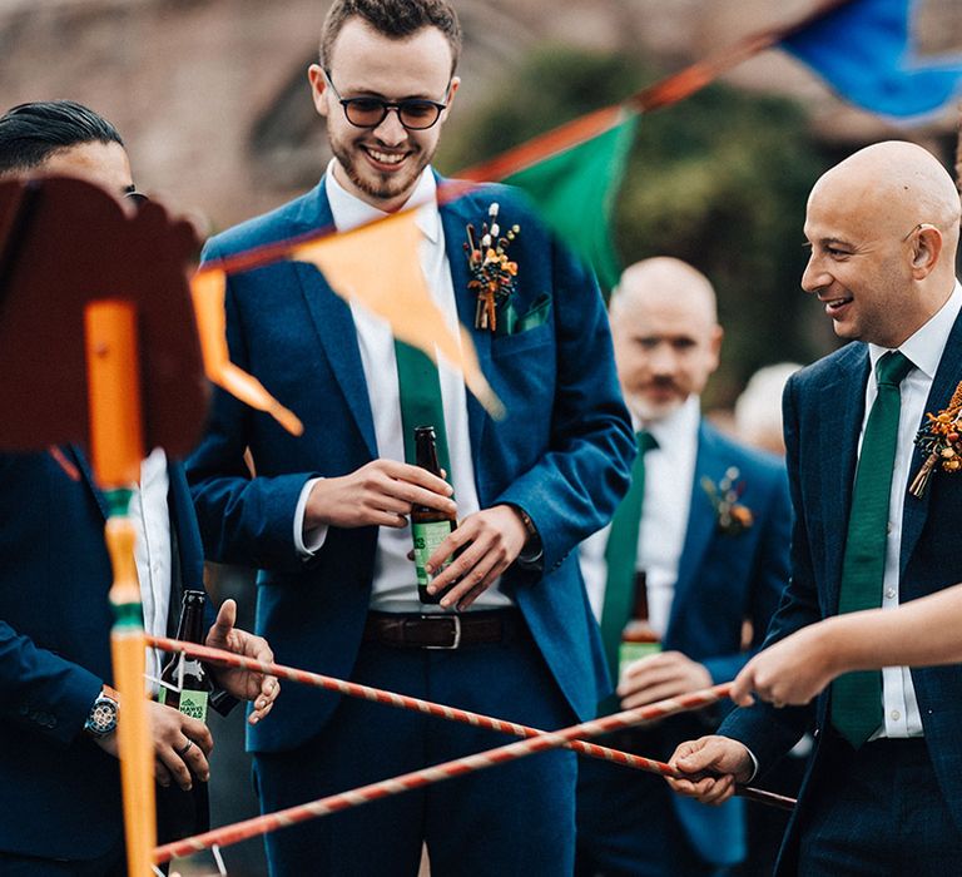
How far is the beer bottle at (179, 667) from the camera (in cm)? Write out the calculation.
Endpoints: (197, 590), (182, 713)
Actual span ≈ 27.0 cm
Apparent span = √((197 - 182)² + (713 - 590)²) = 124 px
Focal length ≈ 1800 px
Depth = focal length · actual span / apparent span = 1800 · 27.0 / 124 = 391.9 cm
